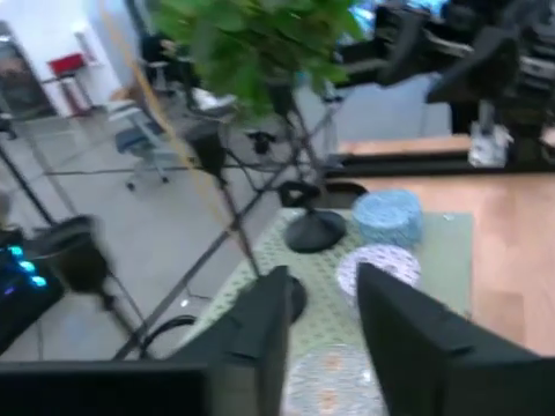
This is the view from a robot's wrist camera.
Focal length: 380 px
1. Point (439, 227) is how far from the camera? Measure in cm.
35.8 cm
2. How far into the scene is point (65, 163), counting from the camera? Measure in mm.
4614 mm
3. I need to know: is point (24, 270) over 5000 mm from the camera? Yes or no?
no
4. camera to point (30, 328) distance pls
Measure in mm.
2048 mm
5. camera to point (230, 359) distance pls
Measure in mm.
56 mm
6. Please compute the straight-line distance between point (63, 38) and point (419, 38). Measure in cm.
620.8 cm
